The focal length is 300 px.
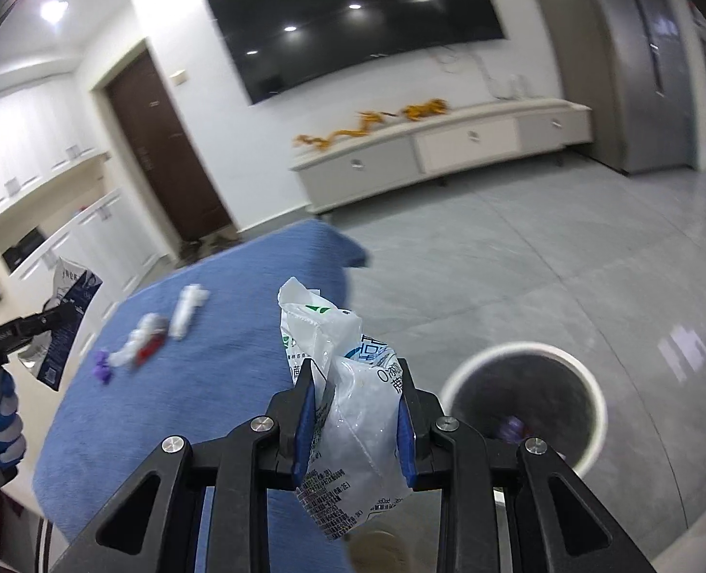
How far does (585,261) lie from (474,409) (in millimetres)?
756

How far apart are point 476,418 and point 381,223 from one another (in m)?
1.166

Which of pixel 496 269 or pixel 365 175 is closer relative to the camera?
pixel 496 269

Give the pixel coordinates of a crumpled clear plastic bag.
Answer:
(344, 397)

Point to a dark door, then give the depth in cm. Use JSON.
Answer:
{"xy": [166, 152], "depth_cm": 212.1}

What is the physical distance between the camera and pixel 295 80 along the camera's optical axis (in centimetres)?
133.1

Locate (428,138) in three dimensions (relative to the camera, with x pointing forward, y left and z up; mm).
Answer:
(1349, -383, 753)

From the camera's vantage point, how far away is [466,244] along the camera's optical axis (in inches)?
43.39

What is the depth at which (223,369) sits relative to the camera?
288mm

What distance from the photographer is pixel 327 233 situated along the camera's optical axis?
19.50 inches

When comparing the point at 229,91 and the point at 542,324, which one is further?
the point at 229,91

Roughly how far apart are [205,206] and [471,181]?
226.3 cm

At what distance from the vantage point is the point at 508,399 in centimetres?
44.6

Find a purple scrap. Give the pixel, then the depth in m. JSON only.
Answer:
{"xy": [512, 429], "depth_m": 0.424}

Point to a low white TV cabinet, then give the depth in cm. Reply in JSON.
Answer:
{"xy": [445, 152], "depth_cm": 138.9}

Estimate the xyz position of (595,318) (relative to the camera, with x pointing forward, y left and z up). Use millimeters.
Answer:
(628, -681, -86)

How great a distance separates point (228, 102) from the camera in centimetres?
143.2

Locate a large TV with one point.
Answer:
(353,27)

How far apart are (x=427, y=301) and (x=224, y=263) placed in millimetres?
643

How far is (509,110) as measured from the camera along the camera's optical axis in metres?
1.218

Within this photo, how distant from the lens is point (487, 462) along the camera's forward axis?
6.0 cm

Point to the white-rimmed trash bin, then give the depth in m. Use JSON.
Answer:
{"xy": [525, 402], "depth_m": 0.435}

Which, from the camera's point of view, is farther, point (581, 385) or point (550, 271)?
point (550, 271)
